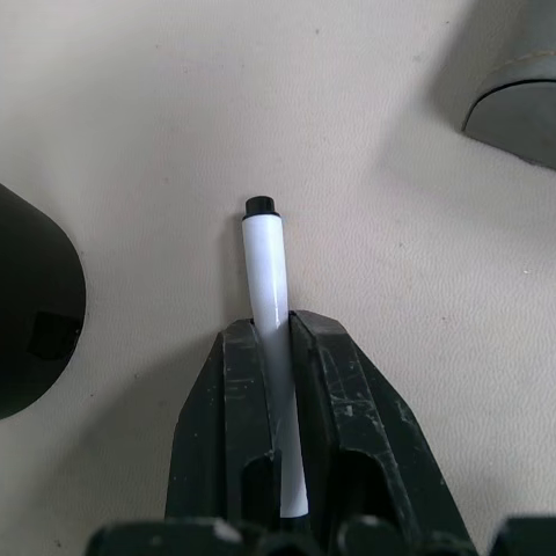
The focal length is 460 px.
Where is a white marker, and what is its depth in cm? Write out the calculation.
Location: (262, 226)
Edges: (259, 197), (288, 517)
Span in pixels = √((288 - 259)² + (517 - 197)²) = 321 px
Real span ≈ 7.1 cm
Distance = focal length × real span / span in pixels = 460 × 7.1 / 321 = 10.2 cm
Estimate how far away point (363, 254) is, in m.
0.110
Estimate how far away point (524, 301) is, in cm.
10.1
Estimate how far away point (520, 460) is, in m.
0.096
